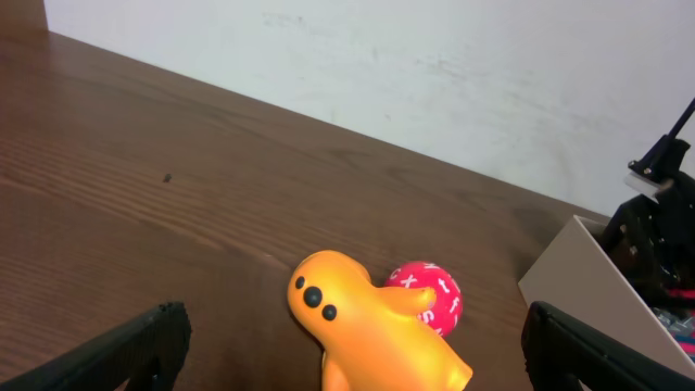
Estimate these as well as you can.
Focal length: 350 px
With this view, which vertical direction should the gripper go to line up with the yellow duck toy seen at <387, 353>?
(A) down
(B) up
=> (A) down
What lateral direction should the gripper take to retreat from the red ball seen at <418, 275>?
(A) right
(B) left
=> (B) left
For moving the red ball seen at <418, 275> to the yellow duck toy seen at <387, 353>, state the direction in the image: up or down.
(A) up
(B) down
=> (B) down
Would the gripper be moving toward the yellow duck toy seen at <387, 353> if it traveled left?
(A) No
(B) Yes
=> (A) No
